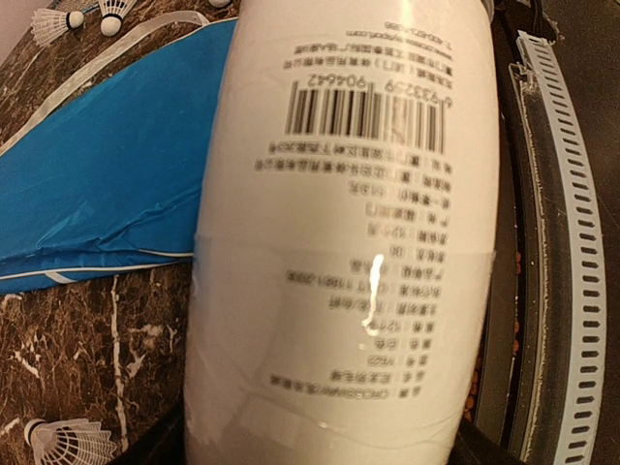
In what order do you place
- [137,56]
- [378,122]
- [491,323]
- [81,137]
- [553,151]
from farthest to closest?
1. [137,56]
2. [81,137]
3. [553,151]
4. [491,323]
5. [378,122]

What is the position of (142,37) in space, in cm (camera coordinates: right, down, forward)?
(-18.4, -22.8, 30.9)

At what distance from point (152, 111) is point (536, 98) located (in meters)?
0.333

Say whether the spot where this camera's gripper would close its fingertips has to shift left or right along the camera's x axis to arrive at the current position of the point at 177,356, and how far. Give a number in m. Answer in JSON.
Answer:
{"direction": "left", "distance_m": 0.082}

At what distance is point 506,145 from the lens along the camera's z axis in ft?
0.730

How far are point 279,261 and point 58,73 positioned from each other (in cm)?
46.4

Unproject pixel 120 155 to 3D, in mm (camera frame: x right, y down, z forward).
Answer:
(-141, -61, 229)

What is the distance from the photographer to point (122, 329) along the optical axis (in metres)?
0.202

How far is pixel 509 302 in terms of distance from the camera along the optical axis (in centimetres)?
18.5

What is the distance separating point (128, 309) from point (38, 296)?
0.335 ft

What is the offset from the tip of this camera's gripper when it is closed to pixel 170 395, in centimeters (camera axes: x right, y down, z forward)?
(-8.7, 5.0, 9.3)

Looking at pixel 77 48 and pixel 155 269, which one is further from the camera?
pixel 77 48

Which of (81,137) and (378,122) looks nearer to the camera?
(378,122)

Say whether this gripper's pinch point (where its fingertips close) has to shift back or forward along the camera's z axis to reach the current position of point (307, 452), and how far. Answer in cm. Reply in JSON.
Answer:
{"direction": "back", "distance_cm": 4.7}

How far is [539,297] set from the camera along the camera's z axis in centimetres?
18.1

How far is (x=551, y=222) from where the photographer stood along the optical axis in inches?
7.69

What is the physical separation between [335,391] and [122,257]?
209mm

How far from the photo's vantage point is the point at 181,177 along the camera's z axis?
216mm

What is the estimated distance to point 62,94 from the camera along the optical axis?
29.3 cm

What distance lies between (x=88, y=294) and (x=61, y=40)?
1.360ft

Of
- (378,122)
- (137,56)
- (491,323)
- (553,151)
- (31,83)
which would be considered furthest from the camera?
(31,83)

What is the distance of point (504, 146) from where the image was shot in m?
0.223

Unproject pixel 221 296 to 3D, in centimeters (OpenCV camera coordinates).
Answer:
(-1.3, 1.0, 5.2)

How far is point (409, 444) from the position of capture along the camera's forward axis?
4.8 cm

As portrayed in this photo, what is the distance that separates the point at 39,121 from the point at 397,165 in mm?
415

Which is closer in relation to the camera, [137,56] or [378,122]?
[378,122]

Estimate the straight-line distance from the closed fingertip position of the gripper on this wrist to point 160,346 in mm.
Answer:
142
